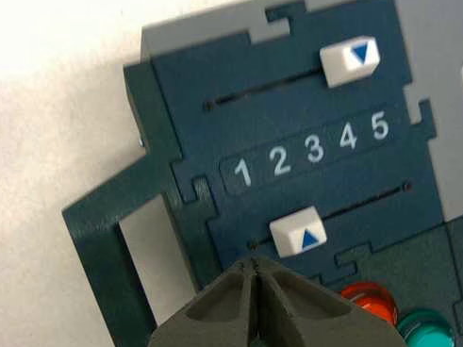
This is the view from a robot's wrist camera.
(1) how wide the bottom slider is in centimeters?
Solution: 1.9
